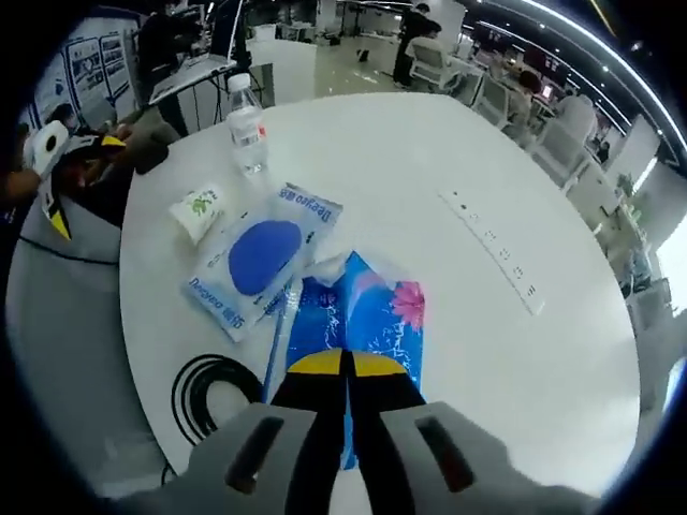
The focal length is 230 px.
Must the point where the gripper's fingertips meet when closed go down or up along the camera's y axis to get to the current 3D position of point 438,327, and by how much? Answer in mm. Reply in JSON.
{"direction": "down", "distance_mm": 37}

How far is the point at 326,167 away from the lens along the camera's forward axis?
0.379 meters

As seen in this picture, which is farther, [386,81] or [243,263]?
[386,81]

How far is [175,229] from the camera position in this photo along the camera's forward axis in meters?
0.282

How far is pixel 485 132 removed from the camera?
0.598m

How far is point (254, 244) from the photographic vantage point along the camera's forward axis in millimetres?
271

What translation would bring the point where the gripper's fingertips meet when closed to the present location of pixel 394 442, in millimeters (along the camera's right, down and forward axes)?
(1, -4, -84)

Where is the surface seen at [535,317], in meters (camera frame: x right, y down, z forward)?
(0.313, 0.107, 0.269)

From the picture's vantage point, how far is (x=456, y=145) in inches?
19.46

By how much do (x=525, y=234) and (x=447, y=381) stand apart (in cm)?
34.5

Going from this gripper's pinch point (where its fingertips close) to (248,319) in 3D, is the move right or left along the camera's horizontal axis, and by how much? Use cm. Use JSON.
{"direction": "left", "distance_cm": 12.0}

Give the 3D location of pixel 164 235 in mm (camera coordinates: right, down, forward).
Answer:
(-291, -28, 274)

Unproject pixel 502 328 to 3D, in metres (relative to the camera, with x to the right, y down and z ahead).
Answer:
(0.225, 0.110, 0.257)

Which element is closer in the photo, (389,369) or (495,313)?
(389,369)

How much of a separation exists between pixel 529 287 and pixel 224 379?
467mm

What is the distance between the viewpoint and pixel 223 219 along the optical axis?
0.301 m

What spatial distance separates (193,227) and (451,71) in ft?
9.870

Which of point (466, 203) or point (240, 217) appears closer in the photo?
point (240, 217)

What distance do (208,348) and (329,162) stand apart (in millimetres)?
351

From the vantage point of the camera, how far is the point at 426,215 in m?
0.345

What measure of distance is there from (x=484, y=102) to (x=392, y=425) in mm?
2539

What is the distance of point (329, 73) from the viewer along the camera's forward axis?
2.859 meters

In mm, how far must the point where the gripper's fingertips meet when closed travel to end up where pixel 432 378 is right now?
156

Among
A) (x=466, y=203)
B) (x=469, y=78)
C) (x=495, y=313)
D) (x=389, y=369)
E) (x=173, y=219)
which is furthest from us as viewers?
(x=469, y=78)

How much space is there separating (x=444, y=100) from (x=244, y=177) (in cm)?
84.5

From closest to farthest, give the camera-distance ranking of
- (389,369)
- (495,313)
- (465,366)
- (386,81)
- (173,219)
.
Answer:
(389,369) < (465,366) < (495,313) < (173,219) < (386,81)

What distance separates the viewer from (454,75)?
191.5 centimetres
